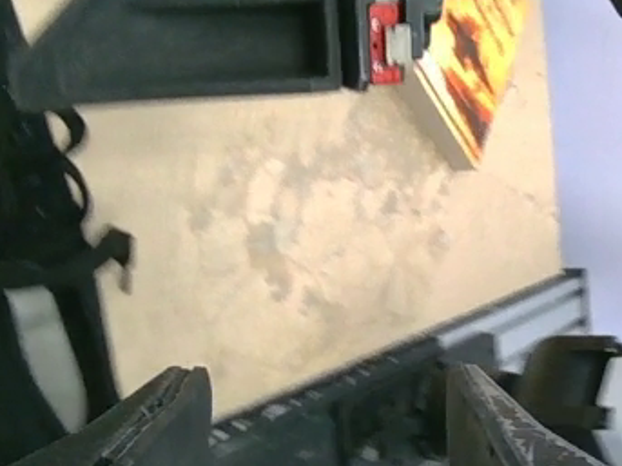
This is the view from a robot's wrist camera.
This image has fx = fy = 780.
Input: Out of the spot at pixel (x=503, y=238) and the spot at pixel (x=73, y=243), which one is the farther away?
Output: the spot at pixel (x=503, y=238)
Input: What's the spatial distance between the spot at pixel (x=218, y=86) and the spot at pixel (x=503, y=238) in m?
Output: 0.493 m
Input: what is distance of the spot at pixel (x=256, y=354) to the camera
Use m.
Output: 0.433 m
Input: How far from the camera would you say the spot at pixel (x=320, y=231) is in m?
Output: 0.475 m
Input: How far does the spot at pixel (x=390, y=20) lie from the point of view of this shot in m?
Output: 0.186 m
Input: What distance is the spot at pixel (x=218, y=86) from the camera at in m?
Output: 0.198 m
Input: Distance of the spot at pixel (x=20, y=321) from the lens in m?
Output: 0.275 m
Input: What is the direct line distance between the spot at pixel (x=73, y=243) and the spot at pixel (x=20, y=321) in m?
Output: 0.034 m
